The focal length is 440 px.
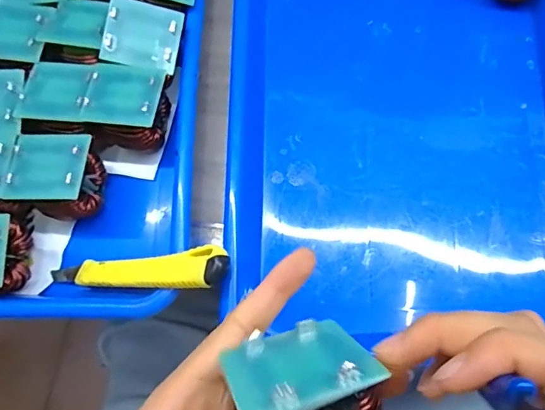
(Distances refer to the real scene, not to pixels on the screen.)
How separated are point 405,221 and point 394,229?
0.01 metres

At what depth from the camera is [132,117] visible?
1.051 feet

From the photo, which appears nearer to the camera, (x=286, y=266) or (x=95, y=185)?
(x=286, y=266)

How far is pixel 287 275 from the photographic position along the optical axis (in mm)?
189

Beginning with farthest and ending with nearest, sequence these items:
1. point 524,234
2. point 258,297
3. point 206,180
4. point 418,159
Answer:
1. point 206,180
2. point 418,159
3. point 524,234
4. point 258,297

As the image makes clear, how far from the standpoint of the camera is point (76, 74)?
341mm

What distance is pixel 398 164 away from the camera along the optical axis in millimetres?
319

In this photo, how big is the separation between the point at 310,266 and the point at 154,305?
0.14 m

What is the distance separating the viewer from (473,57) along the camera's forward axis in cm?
33.2

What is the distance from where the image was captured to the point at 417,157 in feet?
1.04

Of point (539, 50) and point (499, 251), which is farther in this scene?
point (539, 50)

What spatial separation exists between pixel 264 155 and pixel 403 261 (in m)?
0.13

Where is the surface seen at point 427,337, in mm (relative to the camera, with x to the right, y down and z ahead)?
(48, 41, 129)

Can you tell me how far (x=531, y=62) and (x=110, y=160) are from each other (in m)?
0.33

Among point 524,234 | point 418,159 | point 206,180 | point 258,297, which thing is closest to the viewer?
point 258,297

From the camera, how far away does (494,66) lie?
325 millimetres

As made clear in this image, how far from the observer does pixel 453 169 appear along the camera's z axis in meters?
0.31

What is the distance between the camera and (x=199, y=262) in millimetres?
277

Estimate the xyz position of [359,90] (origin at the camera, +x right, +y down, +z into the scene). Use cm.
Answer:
(6.9, -8.8, 34.3)

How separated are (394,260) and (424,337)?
17.0cm

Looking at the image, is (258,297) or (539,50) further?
(539,50)

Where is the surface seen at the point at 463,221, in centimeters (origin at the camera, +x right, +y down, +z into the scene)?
(13.5, 1.1, 29.3)

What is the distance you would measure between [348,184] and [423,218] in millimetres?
60
